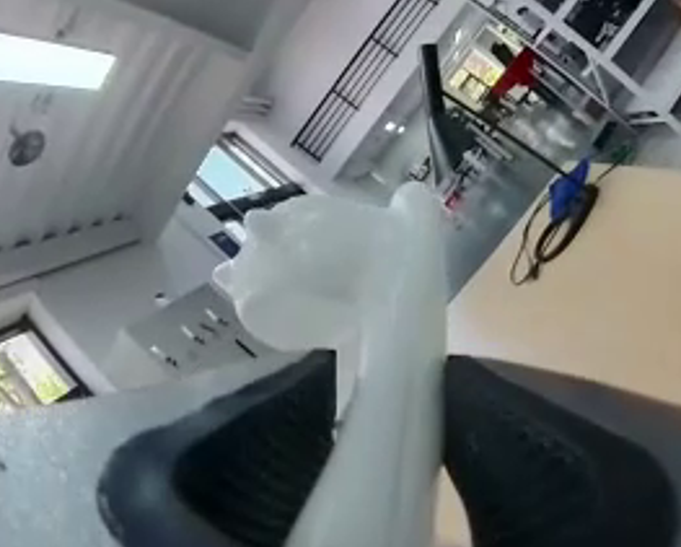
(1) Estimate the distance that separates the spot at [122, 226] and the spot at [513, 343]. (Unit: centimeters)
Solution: About 312.5 centimeters.
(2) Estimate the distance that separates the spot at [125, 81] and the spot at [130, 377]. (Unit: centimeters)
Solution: About 164.3 centimeters.
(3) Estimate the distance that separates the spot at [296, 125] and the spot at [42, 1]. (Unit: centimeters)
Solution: About 474.9 centimeters.
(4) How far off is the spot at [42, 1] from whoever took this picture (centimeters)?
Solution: About 117.9 centimeters.
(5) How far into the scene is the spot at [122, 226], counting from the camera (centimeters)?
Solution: About 299.6 centimeters.
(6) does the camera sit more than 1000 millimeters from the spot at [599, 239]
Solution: No.
